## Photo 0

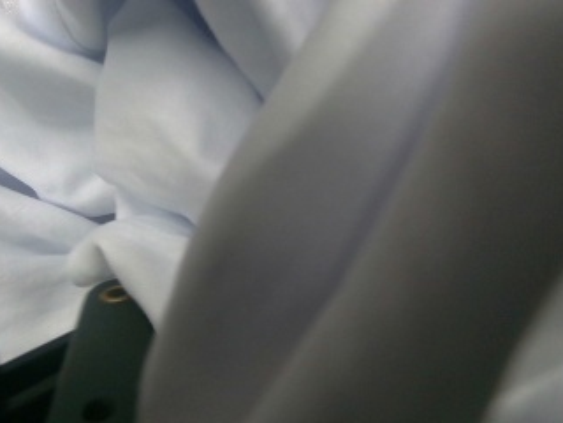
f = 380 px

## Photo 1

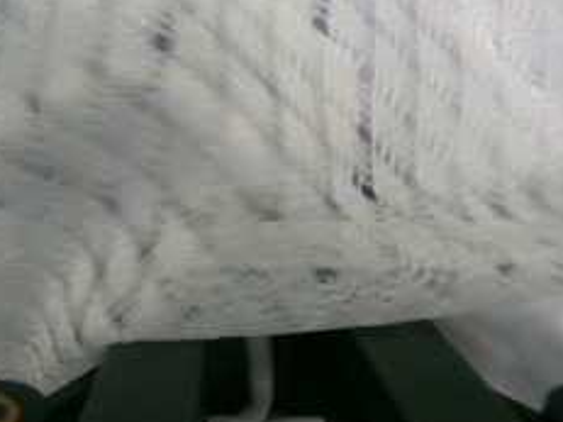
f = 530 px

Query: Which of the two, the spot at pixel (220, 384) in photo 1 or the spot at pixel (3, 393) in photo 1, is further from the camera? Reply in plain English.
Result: I think the spot at pixel (220, 384) in photo 1.
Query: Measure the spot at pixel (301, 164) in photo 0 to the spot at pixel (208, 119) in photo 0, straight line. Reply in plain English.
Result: Roughly 28 millimeters.
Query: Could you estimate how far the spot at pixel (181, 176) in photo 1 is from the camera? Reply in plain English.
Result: Roughly 90 millimeters from the viewpoint.
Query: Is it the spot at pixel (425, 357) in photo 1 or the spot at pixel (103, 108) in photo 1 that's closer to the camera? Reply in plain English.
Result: The spot at pixel (425, 357) in photo 1 is nearer.
